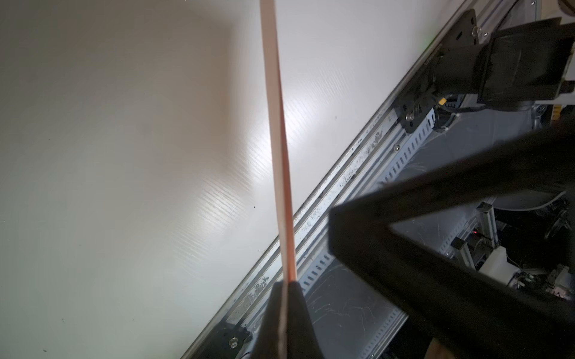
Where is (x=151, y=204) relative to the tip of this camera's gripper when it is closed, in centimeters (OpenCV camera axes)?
(-14.5, -2.3, 12.1)

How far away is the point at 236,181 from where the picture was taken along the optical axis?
0.249 meters

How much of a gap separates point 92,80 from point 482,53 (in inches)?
17.34

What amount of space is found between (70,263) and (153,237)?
7.2 centimetres

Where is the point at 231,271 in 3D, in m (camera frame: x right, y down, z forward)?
(-0.078, 0.126, 0.286)

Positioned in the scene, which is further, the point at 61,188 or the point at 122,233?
the point at 122,233

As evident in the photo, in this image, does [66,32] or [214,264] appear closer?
[66,32]

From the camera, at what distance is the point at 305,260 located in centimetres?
33.9

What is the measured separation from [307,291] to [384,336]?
0.396 meters

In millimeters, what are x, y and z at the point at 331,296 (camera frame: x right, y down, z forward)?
(91, 224, 406)

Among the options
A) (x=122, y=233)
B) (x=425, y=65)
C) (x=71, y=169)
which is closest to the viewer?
(x=71, y=169)

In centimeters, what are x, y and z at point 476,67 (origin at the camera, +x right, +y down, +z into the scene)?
(25.6, -14.0, 27.0)

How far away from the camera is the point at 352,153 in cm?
31.2

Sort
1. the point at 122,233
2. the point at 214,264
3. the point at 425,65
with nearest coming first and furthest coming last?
the point at 122,233 < the point at 214,264 < the point at 425,65

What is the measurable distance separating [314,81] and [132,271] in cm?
30.0

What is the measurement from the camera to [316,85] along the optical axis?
253mm

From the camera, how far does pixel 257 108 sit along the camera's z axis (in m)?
0.232

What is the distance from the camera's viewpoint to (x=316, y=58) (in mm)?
242

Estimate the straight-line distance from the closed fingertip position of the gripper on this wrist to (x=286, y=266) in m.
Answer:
0.010

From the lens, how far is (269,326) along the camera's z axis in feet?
0.221

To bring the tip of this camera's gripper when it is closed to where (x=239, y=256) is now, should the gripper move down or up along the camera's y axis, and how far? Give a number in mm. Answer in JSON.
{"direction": "down", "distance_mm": 55}

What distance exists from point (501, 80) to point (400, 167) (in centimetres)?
16.5

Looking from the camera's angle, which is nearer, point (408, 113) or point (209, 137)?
point (209, 137)

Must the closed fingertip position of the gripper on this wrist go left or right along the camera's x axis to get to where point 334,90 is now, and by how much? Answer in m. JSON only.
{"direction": "right", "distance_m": 0.063}

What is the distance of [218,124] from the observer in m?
0.219

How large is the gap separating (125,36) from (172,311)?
0.293m

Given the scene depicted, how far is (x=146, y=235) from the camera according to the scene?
22.3 centimetres
